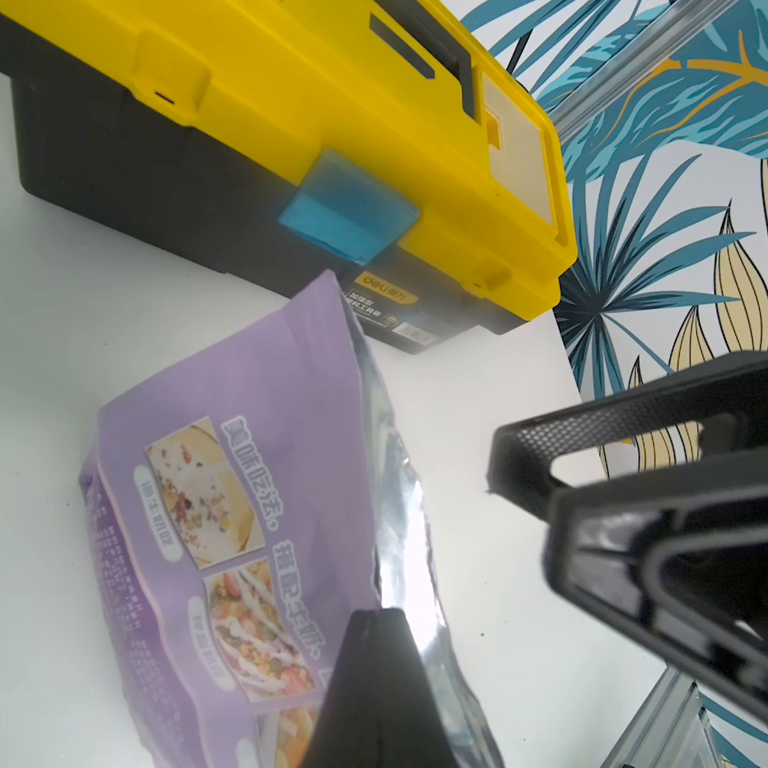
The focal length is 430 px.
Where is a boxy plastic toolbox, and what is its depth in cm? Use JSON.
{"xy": [288, 139], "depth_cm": 20.9}
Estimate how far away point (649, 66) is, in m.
0.576
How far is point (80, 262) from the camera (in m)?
0.279
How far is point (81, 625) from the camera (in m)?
0.228
